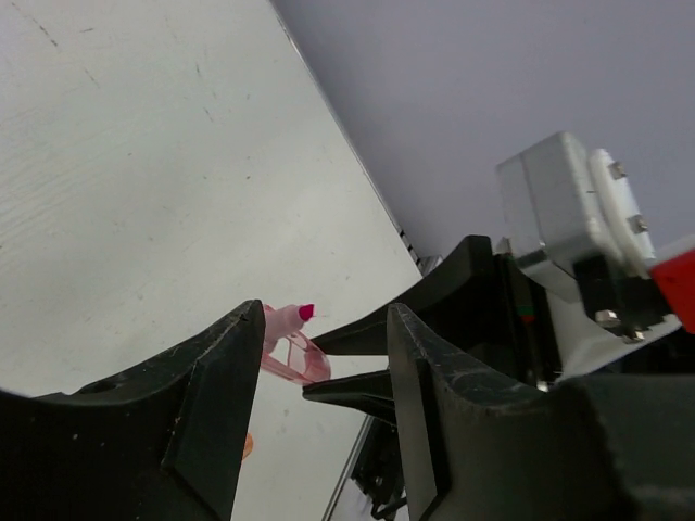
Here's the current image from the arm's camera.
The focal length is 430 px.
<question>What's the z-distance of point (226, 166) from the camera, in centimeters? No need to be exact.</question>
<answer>41</answer>
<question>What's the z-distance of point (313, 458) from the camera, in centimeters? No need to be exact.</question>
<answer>43</answer>
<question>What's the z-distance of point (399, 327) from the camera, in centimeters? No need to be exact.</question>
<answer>12</answer>
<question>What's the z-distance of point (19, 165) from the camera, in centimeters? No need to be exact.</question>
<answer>27</answer>
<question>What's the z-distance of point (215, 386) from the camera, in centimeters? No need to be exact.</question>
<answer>10</answer>
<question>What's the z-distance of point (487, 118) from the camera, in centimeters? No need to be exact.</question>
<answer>55</answer>
